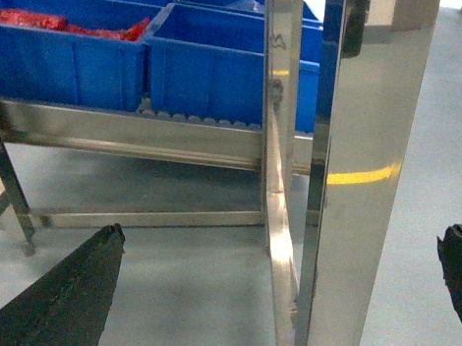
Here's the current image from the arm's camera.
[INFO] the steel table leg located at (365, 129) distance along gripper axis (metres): 0.090
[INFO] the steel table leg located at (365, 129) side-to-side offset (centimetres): right by 4.6
